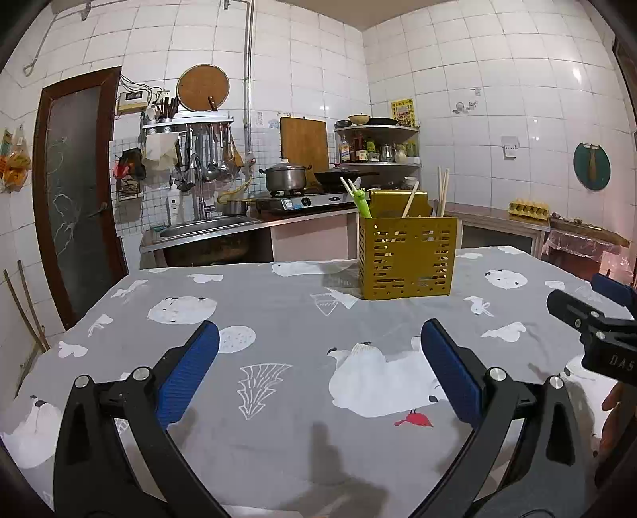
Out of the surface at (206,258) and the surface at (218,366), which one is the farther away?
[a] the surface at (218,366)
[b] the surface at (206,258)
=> b
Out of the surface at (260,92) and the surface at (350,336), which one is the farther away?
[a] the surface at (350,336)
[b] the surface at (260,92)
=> b
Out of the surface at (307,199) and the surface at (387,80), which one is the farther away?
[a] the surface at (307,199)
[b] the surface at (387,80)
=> b
